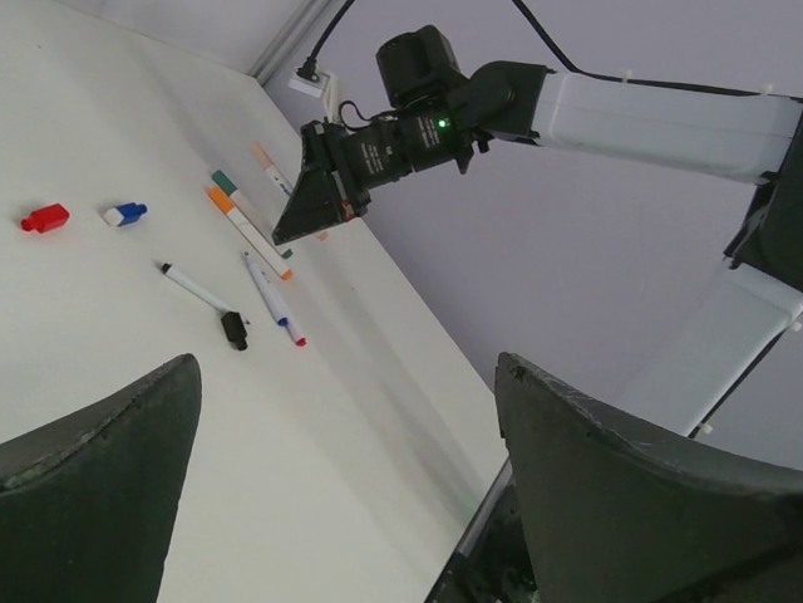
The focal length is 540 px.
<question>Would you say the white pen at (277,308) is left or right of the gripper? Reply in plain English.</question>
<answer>Looks like left.</answer>
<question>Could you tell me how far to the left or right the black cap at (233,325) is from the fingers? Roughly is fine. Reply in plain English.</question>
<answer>I'd say 0.10 m to the left.</answer>
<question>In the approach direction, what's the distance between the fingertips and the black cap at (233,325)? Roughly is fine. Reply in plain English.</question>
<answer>0.19 m from the fingertips.</answer>
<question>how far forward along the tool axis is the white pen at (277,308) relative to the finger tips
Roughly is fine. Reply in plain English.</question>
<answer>Roughly 0.24 m ahead of the tips.</answer>
